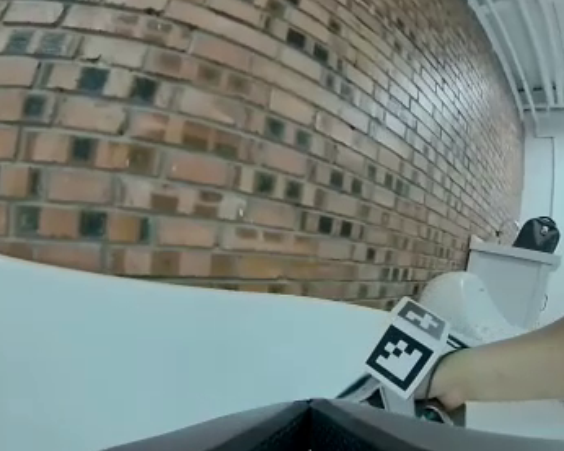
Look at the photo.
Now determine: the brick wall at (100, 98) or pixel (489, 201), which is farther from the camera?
pixel (489, 201)
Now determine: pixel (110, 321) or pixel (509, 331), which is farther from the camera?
pixel (509, 331)
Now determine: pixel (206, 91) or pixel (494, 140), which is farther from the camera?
pixel (494, 140)
